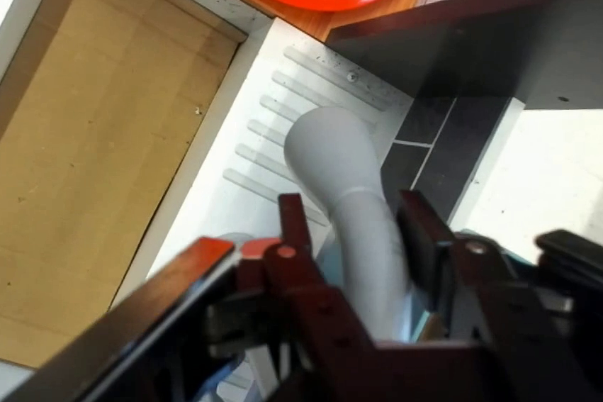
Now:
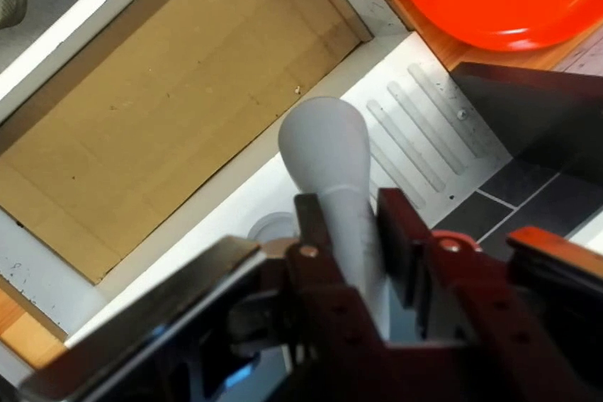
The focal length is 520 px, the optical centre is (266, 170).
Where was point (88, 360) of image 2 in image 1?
on the gripper
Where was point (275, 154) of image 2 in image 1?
[193, 182]
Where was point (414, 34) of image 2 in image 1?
[277, 20]
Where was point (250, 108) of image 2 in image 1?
[158, 146]
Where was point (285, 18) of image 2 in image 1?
[157, 49]
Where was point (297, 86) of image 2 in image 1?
[196, 107]
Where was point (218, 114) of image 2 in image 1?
[129, 164]
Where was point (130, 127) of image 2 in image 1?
[47, 211]
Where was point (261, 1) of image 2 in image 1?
[127, 41]
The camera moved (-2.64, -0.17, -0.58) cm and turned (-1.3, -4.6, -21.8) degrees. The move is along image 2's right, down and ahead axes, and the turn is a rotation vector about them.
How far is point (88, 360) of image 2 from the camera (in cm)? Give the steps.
Same point in image 1: it moves with the camera, so can't triangulate
Depth by eye: about 8.9 cm
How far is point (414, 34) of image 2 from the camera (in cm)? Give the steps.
Same point in image 1: (277, 20)
Lens distortion: small
With the camera's turn undone = (277, 20) rotated by (1.3, 4.6, 21.8) degrees = (376, 29)
Disparity in x = 376 - 414 = -38 px
Pixels from centre = 376 - 266 = 110 px
Depth = (focal length * move right - pixels from centre * move ahead) / disparity = (520 * (-2.64) - 110 * (-0.58)) / (-38) = (-1372.8 - (-63.8)) / (-38) = -1309 / (-38) = 34.4 cm
